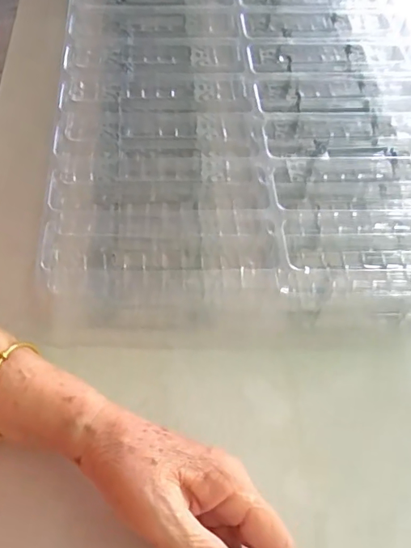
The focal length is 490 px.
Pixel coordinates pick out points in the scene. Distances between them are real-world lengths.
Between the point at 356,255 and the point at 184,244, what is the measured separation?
12.9cm

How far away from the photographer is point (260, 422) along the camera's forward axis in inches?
14.39

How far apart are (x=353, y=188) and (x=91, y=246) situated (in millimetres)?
217

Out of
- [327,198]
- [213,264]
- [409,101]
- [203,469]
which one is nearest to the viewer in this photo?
[203,469]

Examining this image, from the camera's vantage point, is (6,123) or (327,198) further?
(6,123)

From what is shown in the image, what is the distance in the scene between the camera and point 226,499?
270 mm

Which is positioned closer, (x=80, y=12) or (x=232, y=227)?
(x=232, y=227)

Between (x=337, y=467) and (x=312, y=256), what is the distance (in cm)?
15.5

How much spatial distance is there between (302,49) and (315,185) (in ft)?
0.54

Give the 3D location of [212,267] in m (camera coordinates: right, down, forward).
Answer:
(0.002, -0.005, 0.377)

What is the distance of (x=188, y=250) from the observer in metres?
0.38

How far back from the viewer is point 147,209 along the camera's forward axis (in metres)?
0.39

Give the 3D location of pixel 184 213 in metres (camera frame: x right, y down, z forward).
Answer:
(-0.020, -0.048, 0.396)

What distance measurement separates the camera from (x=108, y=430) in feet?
0.93

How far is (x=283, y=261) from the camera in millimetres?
366

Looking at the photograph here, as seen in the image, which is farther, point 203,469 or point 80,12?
point 80,12

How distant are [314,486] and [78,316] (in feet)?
0.71

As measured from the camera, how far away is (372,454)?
0.37m

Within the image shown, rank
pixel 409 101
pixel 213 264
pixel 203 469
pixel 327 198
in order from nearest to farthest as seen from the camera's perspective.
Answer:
1. pixel 203 469
2. pixel 213 264
3. pixel 327 198
4. pixel 409 101

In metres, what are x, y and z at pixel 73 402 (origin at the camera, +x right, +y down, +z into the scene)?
(-0.083, 0.080, 0.293)

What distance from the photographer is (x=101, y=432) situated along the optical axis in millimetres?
282

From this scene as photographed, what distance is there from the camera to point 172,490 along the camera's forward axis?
25.5 cm

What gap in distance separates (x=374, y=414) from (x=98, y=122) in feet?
1.07
